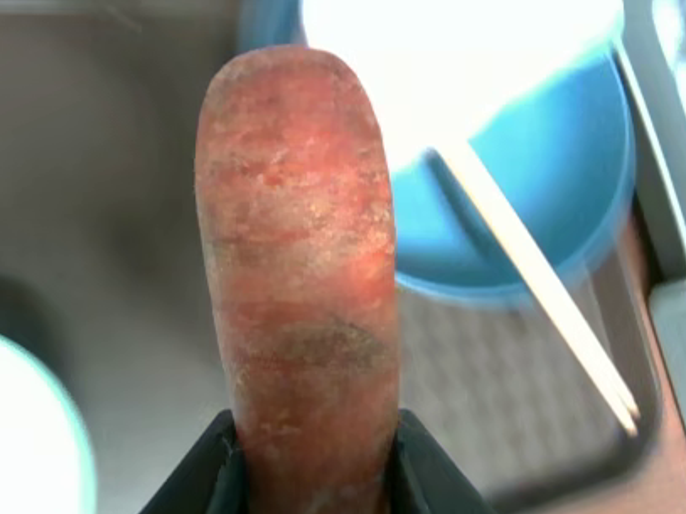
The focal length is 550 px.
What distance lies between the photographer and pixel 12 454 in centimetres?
19.6

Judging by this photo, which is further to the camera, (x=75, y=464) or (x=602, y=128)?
(x=602, y=128)

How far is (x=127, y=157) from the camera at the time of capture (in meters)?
0.25

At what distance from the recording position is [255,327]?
2.91 inches

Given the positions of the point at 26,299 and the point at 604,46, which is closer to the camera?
the point at 26,299

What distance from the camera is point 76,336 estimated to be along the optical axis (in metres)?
0.22

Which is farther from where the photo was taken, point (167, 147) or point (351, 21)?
point (167, 147)

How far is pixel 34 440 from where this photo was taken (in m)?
0.20

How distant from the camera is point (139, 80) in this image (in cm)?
25.6

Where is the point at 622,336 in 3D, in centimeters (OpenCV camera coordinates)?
(15.5, 4.4, 31.4)

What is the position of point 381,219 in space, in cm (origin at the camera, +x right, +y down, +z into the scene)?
(0.5, -0.5, 7.7)

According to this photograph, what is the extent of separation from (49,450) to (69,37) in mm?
185

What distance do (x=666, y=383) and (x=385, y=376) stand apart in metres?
0.32

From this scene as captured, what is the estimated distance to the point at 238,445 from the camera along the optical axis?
85 mm

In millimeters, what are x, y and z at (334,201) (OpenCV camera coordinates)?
(-1, -7, 72)

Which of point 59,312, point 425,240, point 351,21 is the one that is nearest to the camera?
point 351,21

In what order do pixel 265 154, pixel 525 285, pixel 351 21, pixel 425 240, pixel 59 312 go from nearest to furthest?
pixel 265 154, pixel 351 21, pixel 59 312, pixel 525 285, pixel 425 240

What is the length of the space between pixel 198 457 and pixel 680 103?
0.32 metres

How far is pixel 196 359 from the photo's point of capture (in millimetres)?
238

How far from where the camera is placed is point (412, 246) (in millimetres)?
284

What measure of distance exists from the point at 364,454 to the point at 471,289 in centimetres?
17.2

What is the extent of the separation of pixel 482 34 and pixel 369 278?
0.18 metres
